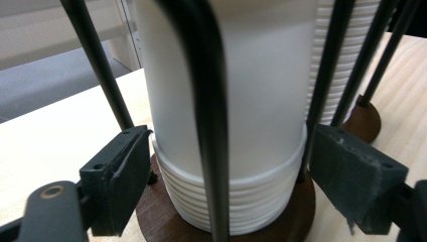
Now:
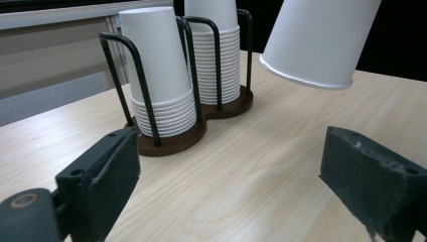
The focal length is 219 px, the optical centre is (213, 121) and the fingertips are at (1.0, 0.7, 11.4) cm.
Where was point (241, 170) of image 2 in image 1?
out of view
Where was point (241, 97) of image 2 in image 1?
[356, 113]
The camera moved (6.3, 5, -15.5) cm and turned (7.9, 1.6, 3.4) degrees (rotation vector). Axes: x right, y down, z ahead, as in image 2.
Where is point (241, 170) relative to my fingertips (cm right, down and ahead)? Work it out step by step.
Same point in image 1: out of view, so can't triangulate
Estimated depth ≈ 22.0 cm
Right of the camera = (x - centre x) · depth / focal length = (241 - 213) · 22.0 / 219 = 2.8 cm
Down from the camera = (y - centre y) · depth / focal length = (170 - 121) · 22.0 / 219 = 4.9 cm
From the fingertips = (right, down, depth) - fingertips = (2.8, 4.9, 22.0) - (1.0, 0.7, 11.4) = (1.8, 4.2, 10.6) cm
Would the fingertips close on that exact spot? no
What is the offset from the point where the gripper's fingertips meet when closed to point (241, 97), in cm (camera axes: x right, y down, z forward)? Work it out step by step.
Same point in image 1: (356, 113)
Lens distortion: small
With the camera's turn undone = (356, 113) rotated by (-7.9, -1.6, -3.4) degrees = (348, 135)
Disparity in x = 348 - 241 = 107 px
Pixels from centre = 348 - 213 = 135 px
Depth = (focal length · move right - pixels from centre · move ahead) / disparity = (219 · 6.3 - 135 · (-15.5)) / 107 = (1379.7 - (-2092.5)) / 107 = 3472.2 / 107 = 32.5 cm
Right of the camera = (x - centre x) · depth / focal length = (241 - 213) · 32.5 / 219 = 4.2 cm
Down from the camera = (y - centre y) · depth / focal length = (97 - 121) · 32.5 / 219 = -3.6 cm
From the fingertips = (right, down, depth) - fingertips = (4.2, -3.6, 32.5) - (1.0, 0.7, 11.4) = (3.2, -4.3, 21.1) cm
Would the fingertips close on that exact spot? no
